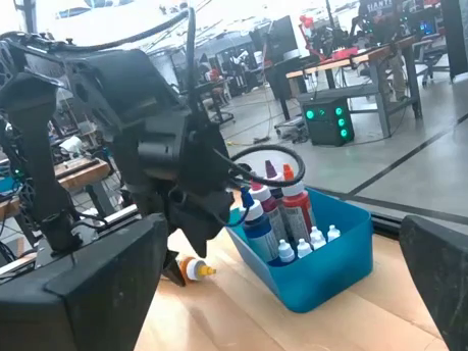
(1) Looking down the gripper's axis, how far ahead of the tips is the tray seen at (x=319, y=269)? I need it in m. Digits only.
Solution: 0.185
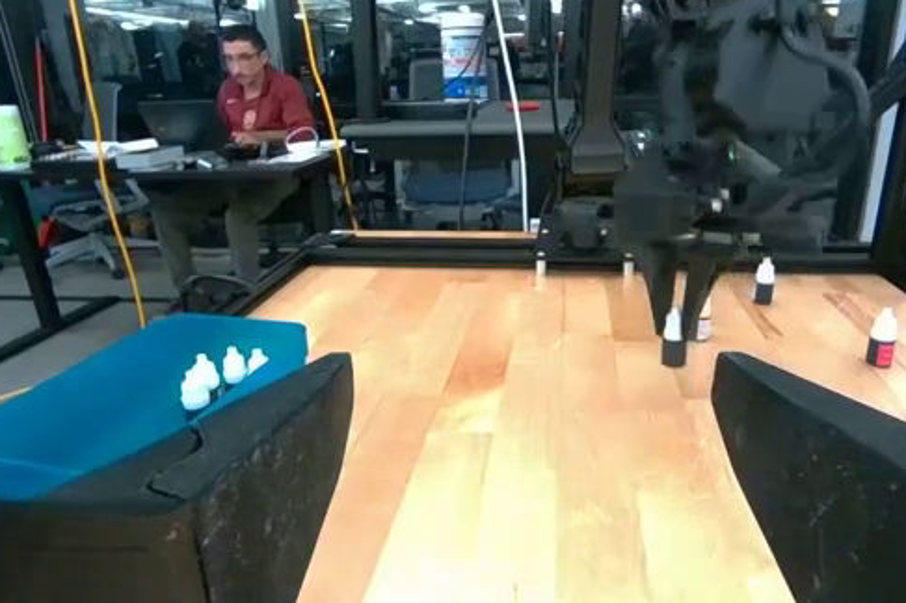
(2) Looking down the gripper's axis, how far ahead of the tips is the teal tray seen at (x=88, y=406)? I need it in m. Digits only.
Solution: 0.261
